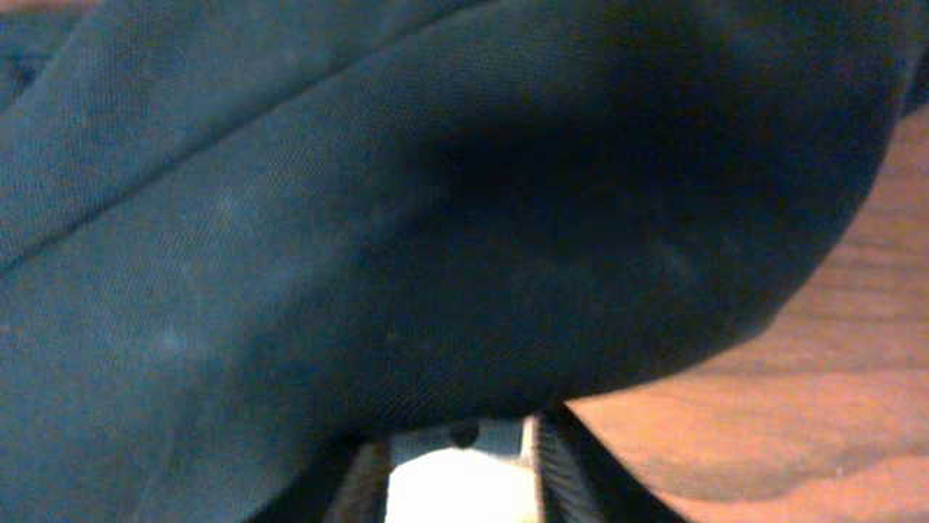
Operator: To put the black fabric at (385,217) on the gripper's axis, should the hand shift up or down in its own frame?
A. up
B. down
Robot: A
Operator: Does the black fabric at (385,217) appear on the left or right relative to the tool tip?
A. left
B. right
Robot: A
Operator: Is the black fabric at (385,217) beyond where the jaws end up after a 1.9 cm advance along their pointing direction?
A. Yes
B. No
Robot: A
